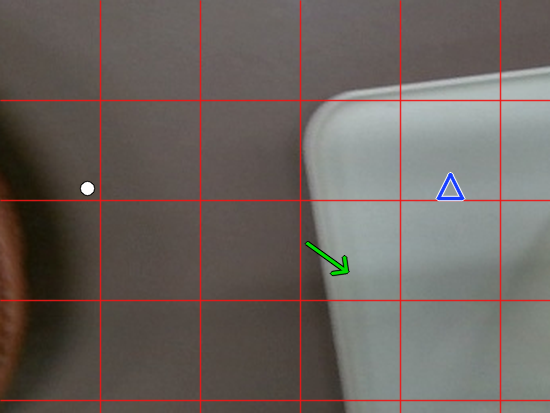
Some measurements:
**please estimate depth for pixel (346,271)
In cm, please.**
The camera is 39.6 cm from pixel (346,271).

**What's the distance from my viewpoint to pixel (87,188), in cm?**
I'd estimate 41.3 cm.

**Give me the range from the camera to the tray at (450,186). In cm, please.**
Depth: 36.9 cm.

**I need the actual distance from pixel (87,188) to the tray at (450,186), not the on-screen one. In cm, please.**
Estimated: 22.6 cm.

